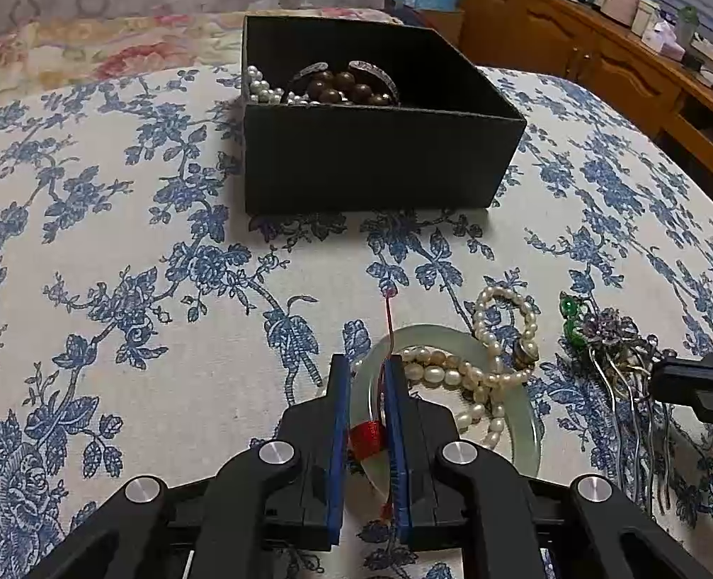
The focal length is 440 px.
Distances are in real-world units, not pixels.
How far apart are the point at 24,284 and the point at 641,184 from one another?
16.26 inches

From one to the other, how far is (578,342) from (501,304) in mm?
40

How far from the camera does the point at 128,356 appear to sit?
0.460ft

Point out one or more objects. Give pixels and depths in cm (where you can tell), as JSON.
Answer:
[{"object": "pearl strand", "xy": [498, 338]}, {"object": "black box", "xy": [369, 133], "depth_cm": 17.1}, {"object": "green stone", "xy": [573, 330], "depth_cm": 18.1}, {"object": "table", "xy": [15, 274], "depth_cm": 14.9}, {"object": "pale green jade bangle", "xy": [520, 413]}]

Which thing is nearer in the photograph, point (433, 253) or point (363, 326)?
point (363, 326)

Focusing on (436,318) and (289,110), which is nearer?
(289,110)

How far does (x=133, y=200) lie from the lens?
189mm

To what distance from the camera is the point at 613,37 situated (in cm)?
107.3

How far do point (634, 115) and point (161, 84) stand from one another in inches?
54.72

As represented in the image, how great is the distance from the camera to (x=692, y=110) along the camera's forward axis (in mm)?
951

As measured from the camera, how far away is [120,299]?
15.4 cm

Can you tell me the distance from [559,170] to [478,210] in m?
0.10

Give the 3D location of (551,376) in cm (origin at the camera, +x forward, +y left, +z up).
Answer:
(16.5, -8.0, -3.7)

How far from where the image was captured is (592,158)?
300mm

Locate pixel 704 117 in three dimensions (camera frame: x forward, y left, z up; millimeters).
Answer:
(940, -1070, 510)

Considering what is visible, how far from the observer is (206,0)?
5.190ft

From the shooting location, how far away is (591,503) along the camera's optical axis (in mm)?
63

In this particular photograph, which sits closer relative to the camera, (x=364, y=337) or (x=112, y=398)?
(x=112, y=398)
